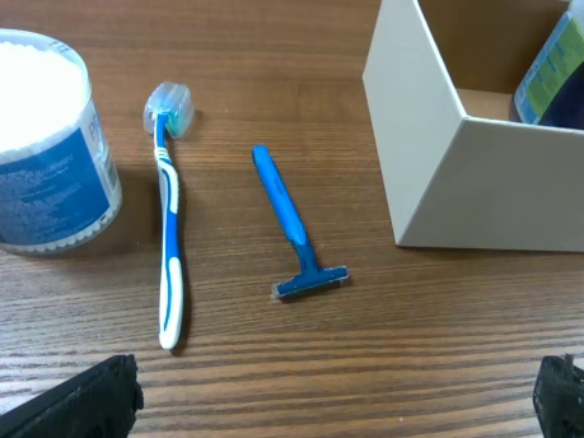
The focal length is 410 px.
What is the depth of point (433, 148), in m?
0.211
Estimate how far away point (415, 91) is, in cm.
23.6
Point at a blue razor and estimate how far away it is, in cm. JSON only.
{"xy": [292, 232], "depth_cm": 23.8}
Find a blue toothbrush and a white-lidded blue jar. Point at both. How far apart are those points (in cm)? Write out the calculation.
Blue toothbrush: at (169, 223), depth ≈ 23.4 cm
White-lidded blue jar: at (13, 134), depth ≈ 16.8 cm
Difference in the image plane ≈ 5.2 cm
Depth difference = 23.4 - 16.8 = 6.6 cm
Total distance = sqrt(difference in the image plane^2 + depth difference^2) = sqrt(5.2^2 + 6.6^2) = 8.4 cm
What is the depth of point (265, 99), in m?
0.329
